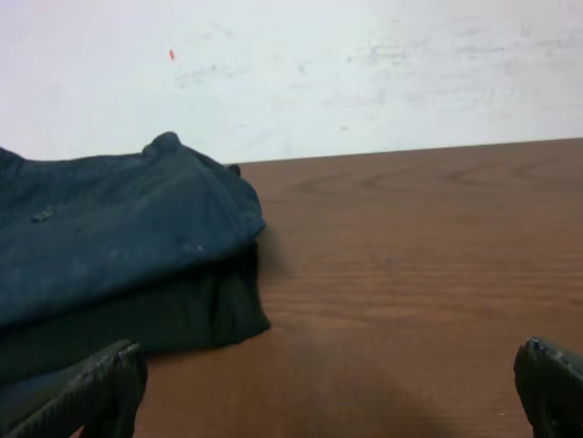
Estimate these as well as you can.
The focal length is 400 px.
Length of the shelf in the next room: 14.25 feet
Q1. How far back from the lens is the scuffed white wall located at (426, 73)? Answer in a sentence.
A1. Its depth is about 53.7 centimetres.

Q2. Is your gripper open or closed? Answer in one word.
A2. Open

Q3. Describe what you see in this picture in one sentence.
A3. Dark blue and dark green folded fabrics lie on the left of a brown wooden surface in front of a scuffed white wall, with the dark tips of a gripper at the lower edges.

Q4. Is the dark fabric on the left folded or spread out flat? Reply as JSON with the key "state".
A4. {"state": "folded"}

Q5. I want to know how far the spot at (569, 363) is from the camera. Answer in a sentence.
A5. I'd say 7.2 centimetres.

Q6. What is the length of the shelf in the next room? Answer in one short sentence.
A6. The shelf in the next room is 14.25 feet long.

Q7. Estimate the distance between the camera and the spot at (437, 353). Answer in a sentence.
A7. The spot at (437, 353) sits about 28.4 centimetres away.

